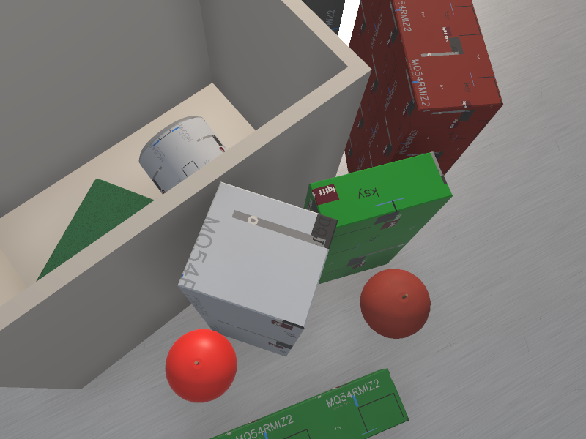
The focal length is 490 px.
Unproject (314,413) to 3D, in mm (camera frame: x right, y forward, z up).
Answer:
(18, 413, -164)

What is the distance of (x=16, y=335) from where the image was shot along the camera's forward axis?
10.38 inches

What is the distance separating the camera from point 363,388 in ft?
1.386

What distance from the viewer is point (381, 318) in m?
0.431

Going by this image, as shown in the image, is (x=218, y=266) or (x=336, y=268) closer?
(x=218, y=266)

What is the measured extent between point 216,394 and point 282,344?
0.274ft

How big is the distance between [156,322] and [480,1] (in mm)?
552

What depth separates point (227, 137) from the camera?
21.05 inches

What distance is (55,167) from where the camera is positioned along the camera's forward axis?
48.5 centimetres

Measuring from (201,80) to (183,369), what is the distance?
1.016 feet

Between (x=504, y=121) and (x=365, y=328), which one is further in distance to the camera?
(x=504, y=121)

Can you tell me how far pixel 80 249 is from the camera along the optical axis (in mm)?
447

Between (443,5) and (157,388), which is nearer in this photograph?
(443,5)

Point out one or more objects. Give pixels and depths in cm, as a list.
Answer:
- box (257, 268): 27.2 cm

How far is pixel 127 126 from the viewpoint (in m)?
0.513

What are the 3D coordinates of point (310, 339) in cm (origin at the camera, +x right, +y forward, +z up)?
(1.7, 47.0, -11.5)

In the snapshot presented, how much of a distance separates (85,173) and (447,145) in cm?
36.3

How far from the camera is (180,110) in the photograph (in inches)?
21.35
